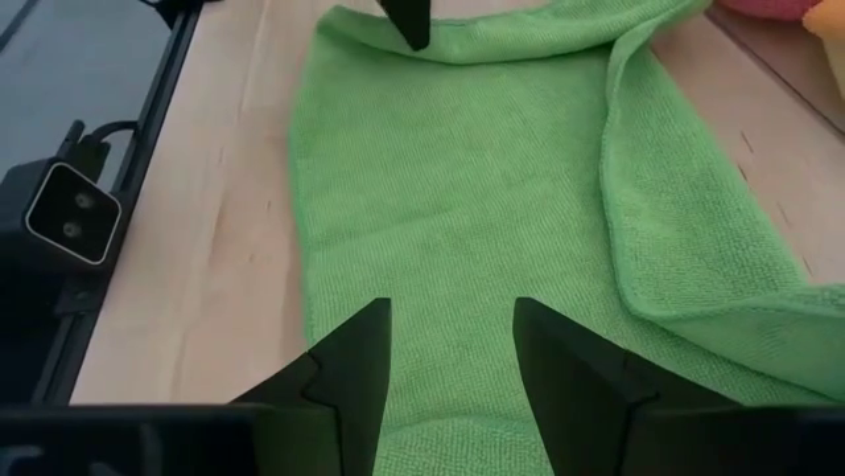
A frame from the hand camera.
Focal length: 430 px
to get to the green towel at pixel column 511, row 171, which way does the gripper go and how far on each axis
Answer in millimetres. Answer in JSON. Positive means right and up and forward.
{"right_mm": 41, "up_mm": 7, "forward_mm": 146}
